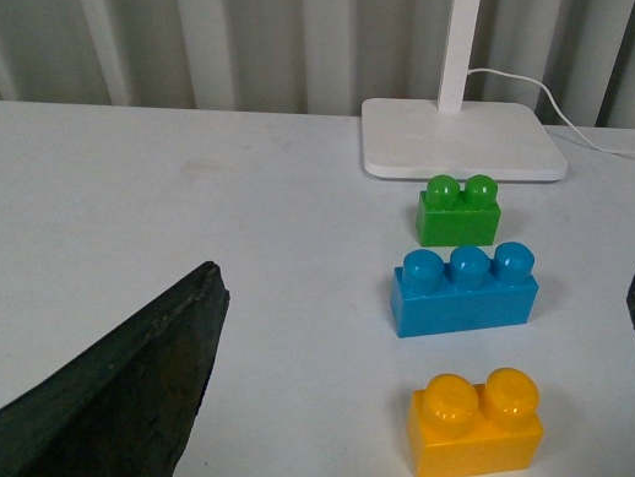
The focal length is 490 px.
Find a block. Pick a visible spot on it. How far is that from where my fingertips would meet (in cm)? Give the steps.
Where the fingertips would meet: at (425, 278), depth ≈ 10.2 cm
Block: at (475, 424), depth ≈ 24.0 cm
Ahead = object depth − fingertip depth = 24.0 − 10.2 = 13.8 cm
Right of the fingertips ≈ 3.9 cm
Down from the fingertips ≈ 9.8 cm
Total distance = √(ahead² + right² + down²) = √(13.8² + 3.9² + 9.8²) = 17.4 cm
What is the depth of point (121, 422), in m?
0.067
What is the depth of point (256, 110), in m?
0.696
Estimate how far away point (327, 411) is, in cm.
28.9
